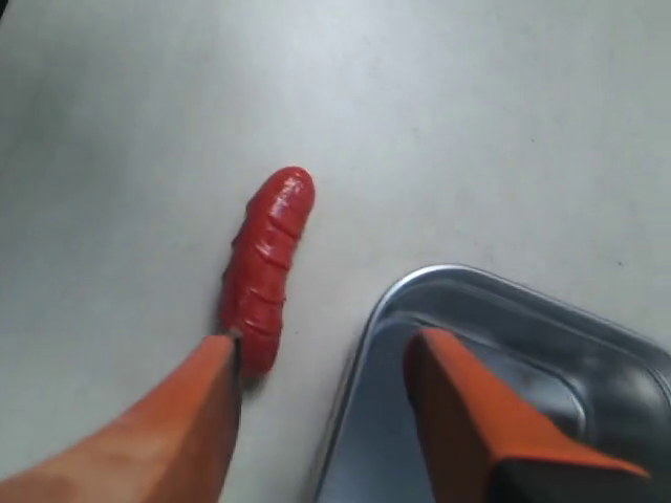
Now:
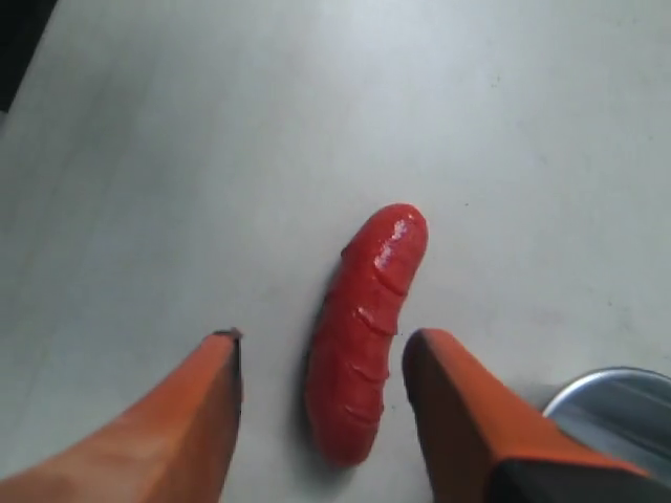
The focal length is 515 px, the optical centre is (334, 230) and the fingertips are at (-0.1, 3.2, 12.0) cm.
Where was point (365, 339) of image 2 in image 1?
[261, 268]
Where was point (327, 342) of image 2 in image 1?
[232, 274]
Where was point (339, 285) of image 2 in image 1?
[242, 231]
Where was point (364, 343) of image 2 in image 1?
[260, 271]
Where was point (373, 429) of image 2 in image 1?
[275, 342]
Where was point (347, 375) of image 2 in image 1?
[247, 297]
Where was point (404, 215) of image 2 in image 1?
[292, 174]
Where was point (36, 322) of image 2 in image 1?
out of view
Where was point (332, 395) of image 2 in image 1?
[236, 313]
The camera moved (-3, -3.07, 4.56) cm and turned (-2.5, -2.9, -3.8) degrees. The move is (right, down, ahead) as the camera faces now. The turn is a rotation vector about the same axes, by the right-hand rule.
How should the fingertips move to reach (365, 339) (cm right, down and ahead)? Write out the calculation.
In image 1: (261, 268)
Lens distortion: small
With the camera's turn undone = (261, 268) rotated by (2.5, 2.9, 3.8) degrees = (286, 241)
Shift in y = 241 - 339 = -98 px
Pixels from centre = 241 - 230 = 11 px
Depth = (focal length × move down - pixels from centre × move ahead) / shift = (515 × (-3.07) - 11 × 4.56) / (-98) = (-1581.05 - 50.16) / (-98) = -1631.21 / (-98) = 16.6 cm
Right of the camera = (x - centre x) × depth / focal length = (365 - 334) × 16.6 / 515 = 1.0 cm
Down from the camera = (y - centre y) × depth / focal length = (339 - 230) × 16.6 / 515 = 3.5 cm
Offset = (right, down, depth) - fingertips = (1.0, 3.5, 16.6) - (-0.1, 3.2, 12.0) = (1.1, 0.3, 4.6) cm
Would the fingertips close on that exact spot? no
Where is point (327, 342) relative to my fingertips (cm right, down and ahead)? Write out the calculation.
In image 1: (232, 274)
Lens distortion: small
With the camera's turn undone = (232, 274) rotated by (2.5, 2.9, 3.8) degrees = (257, 245)
Shift in y = 245 - 342 = -97 px
Pixels from centre = 245 - 230 = 15 px
Depth = (focal length × move down - pixels from centre × move ahead) / shift = (515 × (-3.07) - 15 × 4.56) / (-97) = (-1581.05 - 68.4) / (-97) = -1649.45 / (-97) = 17.0 cm
Right of the camera = (x - centre x) × depth / focal length = (327 - 334) × 17.0 / 515 = -0.2 cm
Down from the camera = (y - centre y) × depth / focal length = (342 - 230) × 17.0 / 515 = 3.7 cm
Offset = (right, down, depth) - fingertips = (-0.2, 3.7, 17.0) - (-0.1, 3.2, 12.0) = (-0.1, 0.5, 5.0) cm
Would the fingertips close on that exact spot? no
